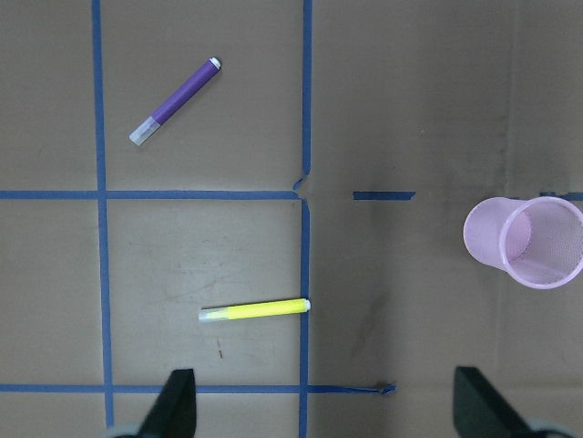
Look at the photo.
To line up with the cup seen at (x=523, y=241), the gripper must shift right.
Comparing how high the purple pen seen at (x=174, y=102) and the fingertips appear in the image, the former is higher.
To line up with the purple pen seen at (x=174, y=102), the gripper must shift left.
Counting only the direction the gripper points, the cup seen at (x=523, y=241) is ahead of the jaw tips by 342 millimeters.
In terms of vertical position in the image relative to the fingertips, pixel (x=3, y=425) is further down.
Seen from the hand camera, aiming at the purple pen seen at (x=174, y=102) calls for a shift up.
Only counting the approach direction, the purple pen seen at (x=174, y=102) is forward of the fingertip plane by 337 millimeters.
